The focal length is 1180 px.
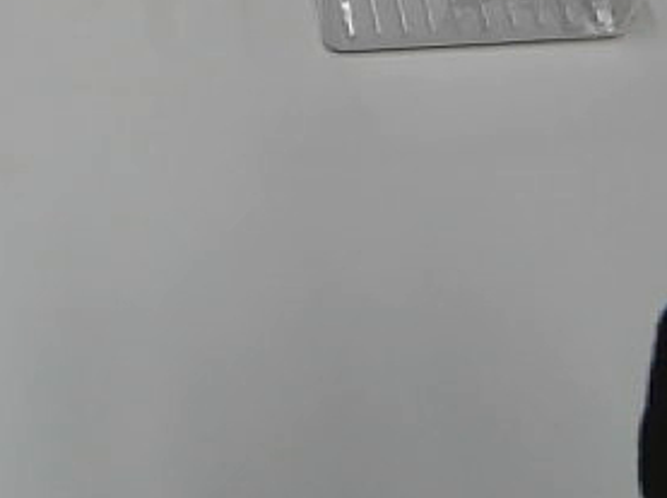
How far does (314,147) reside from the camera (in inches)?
17.45

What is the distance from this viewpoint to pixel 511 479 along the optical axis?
381mm

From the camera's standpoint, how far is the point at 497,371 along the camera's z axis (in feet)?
1.314

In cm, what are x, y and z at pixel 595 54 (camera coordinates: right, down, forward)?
(10.3, -7.8, 48.1)

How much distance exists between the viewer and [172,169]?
17.01 inches

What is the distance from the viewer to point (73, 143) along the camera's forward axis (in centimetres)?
43.4

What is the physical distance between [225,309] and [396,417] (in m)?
0.065

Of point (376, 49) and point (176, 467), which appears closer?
point (176, 467)

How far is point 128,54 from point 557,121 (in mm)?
167

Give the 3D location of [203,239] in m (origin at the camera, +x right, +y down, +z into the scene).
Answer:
(-0.045, -0.003, 0.417)

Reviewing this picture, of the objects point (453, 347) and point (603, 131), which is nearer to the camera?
point (453, 347)

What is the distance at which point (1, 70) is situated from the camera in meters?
0.450

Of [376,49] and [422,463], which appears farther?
[376,49]

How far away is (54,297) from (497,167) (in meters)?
0.167

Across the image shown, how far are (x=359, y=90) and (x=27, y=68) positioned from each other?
13.0 centimetres

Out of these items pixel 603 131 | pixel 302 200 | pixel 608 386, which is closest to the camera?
pixel 608 386

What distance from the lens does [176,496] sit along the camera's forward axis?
367 mm

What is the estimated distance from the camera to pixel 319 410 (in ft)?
1.270

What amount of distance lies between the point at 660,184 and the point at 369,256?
0.365 feet

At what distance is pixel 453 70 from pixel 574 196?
0.069 meters

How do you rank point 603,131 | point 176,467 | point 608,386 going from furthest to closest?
1. point 603,131
2. point 608,386
3. point 176,467

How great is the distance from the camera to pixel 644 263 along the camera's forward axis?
16.87 inches

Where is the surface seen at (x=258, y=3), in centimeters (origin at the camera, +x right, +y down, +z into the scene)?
(-3.0, -10.0, 48.1)
